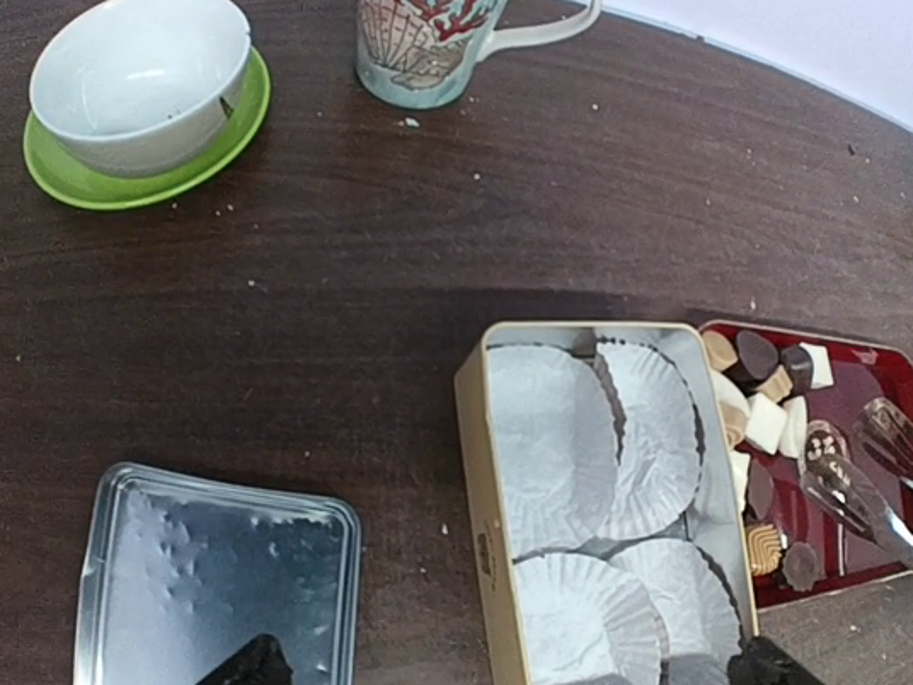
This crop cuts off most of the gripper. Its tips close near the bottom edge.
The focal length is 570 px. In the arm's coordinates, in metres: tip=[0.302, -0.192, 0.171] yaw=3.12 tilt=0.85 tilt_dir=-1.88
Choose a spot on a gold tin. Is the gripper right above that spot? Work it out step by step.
Gold tin: pixel (477, 515)
Where the gripper would land: (400, 625)
Offset right in the picture ≈ 0.031 m
Offset up in the picture ≈ 0.051 m
Picture right, in the arm's axes = (cos(yaw), sin(yaw)) = (cos(3.12), sin(3.12)) = (-1.000, 0.022)
Picture up, in the arm's axes = (-sin(yaw), cos(yaw)) = (-0.022, -1.000)
Move = offset right · picture right + offset up · picture up = 0.031 · (-1.000, 0.022) + 0.051 · (-0.022, -1.000) = (-0.032, -0.050) m
Goal = tip + move = (0.302, -0.192) + (-0.032, -0.050) = (0.270, -0.242) m
Length of the move = √((-0.032)² + (-0.050)²) = 0.059 m
Lined up (within 0.02 m)? 0.059 ≥ 0.02, so no
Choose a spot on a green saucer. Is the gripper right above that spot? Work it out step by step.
Green saucer: pixel (137, 186)
Where the gripper would land: (400, 625)
Offset right in the picture ≈ -0.159 m
Offset up in the picture ≈ 0.197 m
Picture right, in the arm's axes = (cos(yaw), sin(yaw)) = (cos(3.12), sin(3.12)) = (-1.000, 0.022)
Picture up, in the arm's axes = (-sin(yaw), cos(yaw)) = (-0.022, -1.000)
Move = offset right · picture right + offset up · picture up = -0.159 · (-1.000, 0.022) + 0.197 · (-0.022, -1.000) = (0.155, -0.200) m
Goal = tip + move = (0.302, -0.192) + (0.155, -0.200) = (0.457, -0.392) m
Length of the move = √(0.155² + (-0.200)²) = 0.253 m
Lined up (within 0.02 m)? 0.253 ≥ 0.02, so no
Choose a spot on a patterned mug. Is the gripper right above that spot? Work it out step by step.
Patterned mug: pixel (440, 12)
Where the gripper would land: (400, 625)
Offset right in the picture ≈ -0.017 m, ignoring height (the point only appears right of the landing spot because of the viewpoint)
Offset up in the picture ≈ 0.283 m
Picture right, in the arm's axes = (cos(yaw), sin(yaw)) = (cos(3.12), sin(3.12)) = (-1.000, 0.022)
Picture up, in the arm's axes = (-sin(yaw), cos(yaw)) = (-0.022, -1.000)
Move = offset right · picture right + offset up · picture up = -0.017 · (-1.000, 0.022) + 0.283 · (-0.022, -1.000) = (0.011, -0.283) m
Goal = tip + move = (0.302, -0.192) + (0.011, -0.283) = (0.313, -0.475) m
Length of the move = √(0.011² + (-0.283)²) = 0.283 m
Lined up (within 0.02 m)? 0.283 ≥ 0.02, so no
